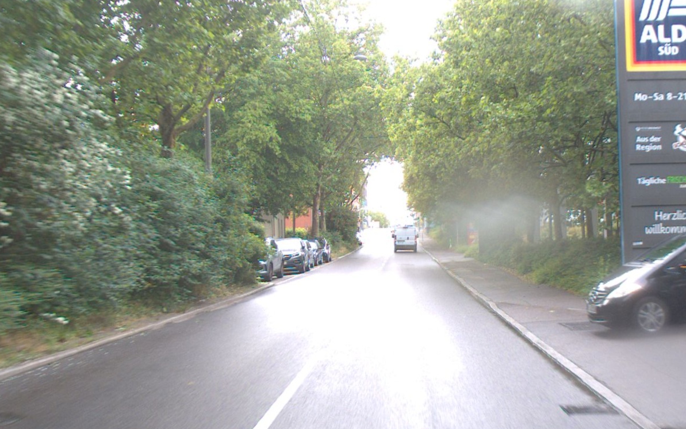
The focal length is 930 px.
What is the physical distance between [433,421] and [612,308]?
6692 millimetres

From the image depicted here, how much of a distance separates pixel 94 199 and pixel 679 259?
9.12 meters

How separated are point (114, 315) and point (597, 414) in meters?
10.5

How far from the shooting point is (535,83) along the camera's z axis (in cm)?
2619

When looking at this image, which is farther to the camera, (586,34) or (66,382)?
(586,34)

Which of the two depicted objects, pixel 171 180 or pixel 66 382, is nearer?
pixel 66 382

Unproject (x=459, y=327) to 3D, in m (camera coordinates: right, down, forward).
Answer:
(2.12, 1.97, 16.79)

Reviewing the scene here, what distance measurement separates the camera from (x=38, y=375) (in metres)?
11.0

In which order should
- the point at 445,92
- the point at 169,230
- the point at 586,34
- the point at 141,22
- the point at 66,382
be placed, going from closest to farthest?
the point at 66,382, the point at 169,230, the point at 141,22, the point at 586,34, the point at 445,92

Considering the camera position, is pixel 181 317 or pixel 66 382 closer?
pixel 66 382

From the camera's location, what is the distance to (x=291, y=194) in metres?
63.7

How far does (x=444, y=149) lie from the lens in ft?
133

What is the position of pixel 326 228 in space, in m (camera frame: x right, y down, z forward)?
(-1.28, 1.12, 76.19)

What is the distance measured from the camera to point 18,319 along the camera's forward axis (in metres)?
12.0

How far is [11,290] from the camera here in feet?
40.6

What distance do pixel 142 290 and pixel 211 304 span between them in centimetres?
313

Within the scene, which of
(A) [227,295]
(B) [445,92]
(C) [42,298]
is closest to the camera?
(C) [42,298]

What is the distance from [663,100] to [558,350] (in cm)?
997

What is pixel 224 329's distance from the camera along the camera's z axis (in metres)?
17.1

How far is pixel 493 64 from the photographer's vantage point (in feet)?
97.5

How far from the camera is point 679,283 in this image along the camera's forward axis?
540 inches

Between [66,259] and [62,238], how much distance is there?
616 millimetres

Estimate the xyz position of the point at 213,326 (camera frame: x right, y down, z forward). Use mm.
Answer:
(-2393, 1980, 17440)
